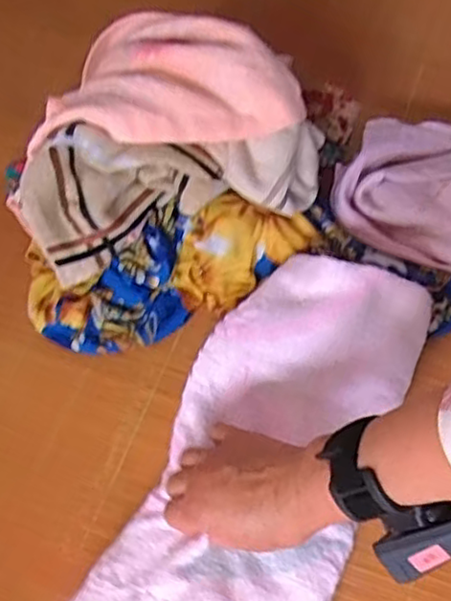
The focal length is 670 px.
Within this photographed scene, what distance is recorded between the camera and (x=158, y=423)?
0.566m

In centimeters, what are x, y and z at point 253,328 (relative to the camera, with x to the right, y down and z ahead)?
(2.2, 2.3, 53.8)

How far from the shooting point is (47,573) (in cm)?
51.5

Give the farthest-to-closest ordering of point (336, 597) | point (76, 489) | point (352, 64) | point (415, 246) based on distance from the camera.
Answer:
point (352, 64) → point (415, 246) → point (76, 489) → point (336, 597)

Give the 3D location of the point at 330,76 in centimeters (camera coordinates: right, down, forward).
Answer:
(11.8, -25.0, 76.8)

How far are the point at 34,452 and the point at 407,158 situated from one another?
16.45 inches

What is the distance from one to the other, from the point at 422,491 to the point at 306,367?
0.195 metres

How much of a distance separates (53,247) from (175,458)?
19.8cm

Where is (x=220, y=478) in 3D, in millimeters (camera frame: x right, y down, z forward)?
(-3, 118, 437)

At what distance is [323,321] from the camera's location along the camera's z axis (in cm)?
52.7

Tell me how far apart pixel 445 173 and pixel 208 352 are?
0.906 ft

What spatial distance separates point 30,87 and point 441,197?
0.462 meters

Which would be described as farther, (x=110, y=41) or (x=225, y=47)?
(x=110, y=41)

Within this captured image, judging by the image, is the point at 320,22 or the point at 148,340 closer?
the point at 148,340

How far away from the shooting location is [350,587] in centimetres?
49.2

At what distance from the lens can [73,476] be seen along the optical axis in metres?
0.554

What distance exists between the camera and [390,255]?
23.39 inches

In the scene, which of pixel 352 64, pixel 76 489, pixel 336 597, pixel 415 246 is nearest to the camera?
pixel 336 597

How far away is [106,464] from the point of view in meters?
0.557

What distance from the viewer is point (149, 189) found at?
58.6cm

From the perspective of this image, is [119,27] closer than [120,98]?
No

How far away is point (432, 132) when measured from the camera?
64.9cm
